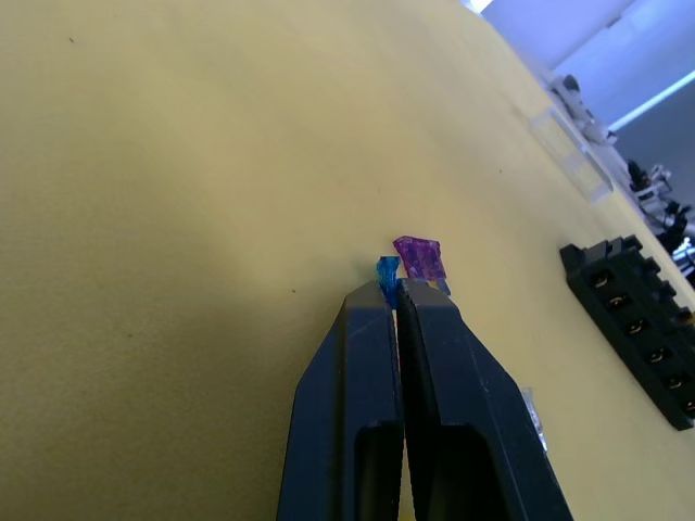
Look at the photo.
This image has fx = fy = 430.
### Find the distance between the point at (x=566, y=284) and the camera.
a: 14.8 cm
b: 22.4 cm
b: 22.4 cm

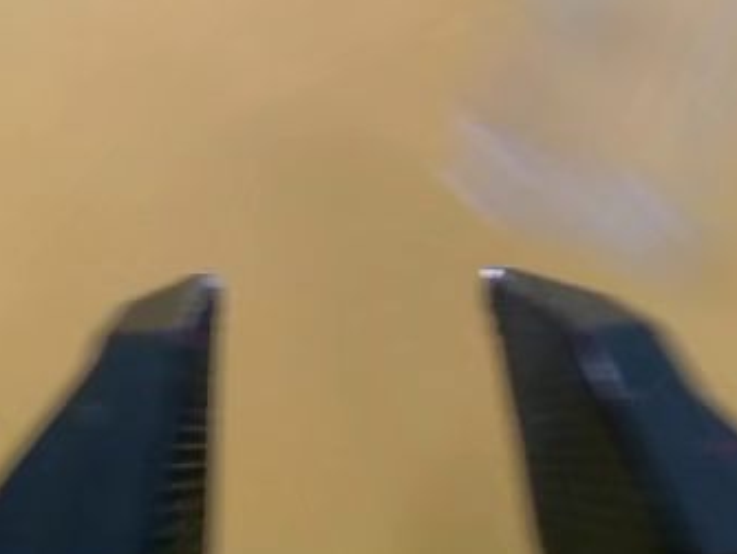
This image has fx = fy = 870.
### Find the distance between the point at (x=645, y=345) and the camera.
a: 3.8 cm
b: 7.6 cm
b: 7.6 cm

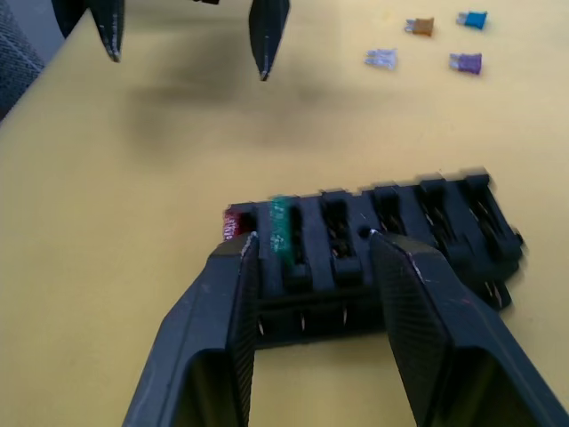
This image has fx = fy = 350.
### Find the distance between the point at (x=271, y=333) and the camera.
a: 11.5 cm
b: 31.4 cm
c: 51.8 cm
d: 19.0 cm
a: 11.5 cm

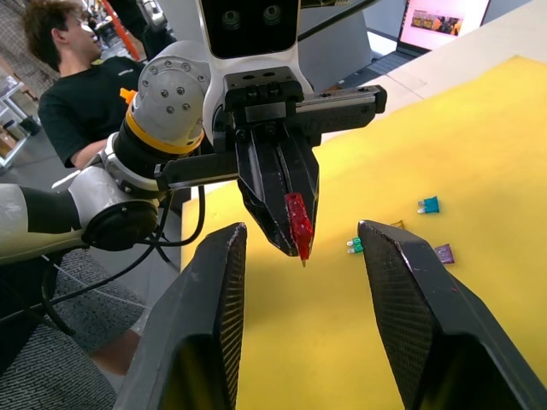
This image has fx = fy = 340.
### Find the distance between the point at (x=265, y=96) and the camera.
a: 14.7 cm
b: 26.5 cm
a: 14.7 cm

